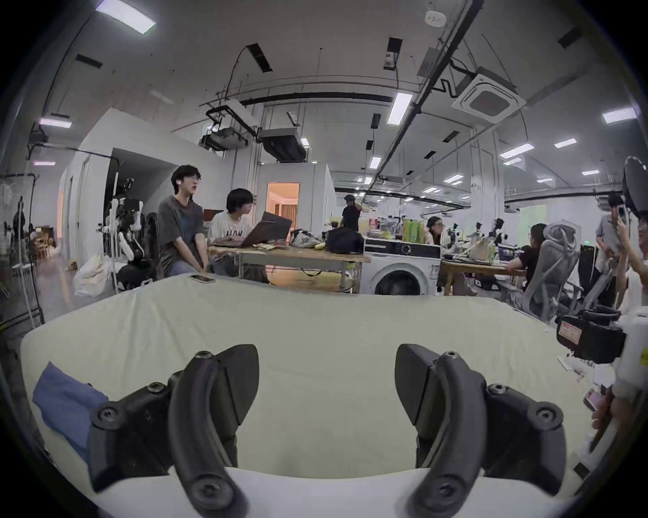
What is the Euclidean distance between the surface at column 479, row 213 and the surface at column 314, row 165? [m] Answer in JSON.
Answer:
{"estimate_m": 5.69}
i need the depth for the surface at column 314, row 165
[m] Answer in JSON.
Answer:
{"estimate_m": 5.84}
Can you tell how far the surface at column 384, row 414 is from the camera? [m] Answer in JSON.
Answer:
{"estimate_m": 0.26}
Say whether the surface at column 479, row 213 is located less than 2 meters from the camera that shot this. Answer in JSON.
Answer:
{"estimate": false}
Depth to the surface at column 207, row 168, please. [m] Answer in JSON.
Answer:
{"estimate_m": 4.41}
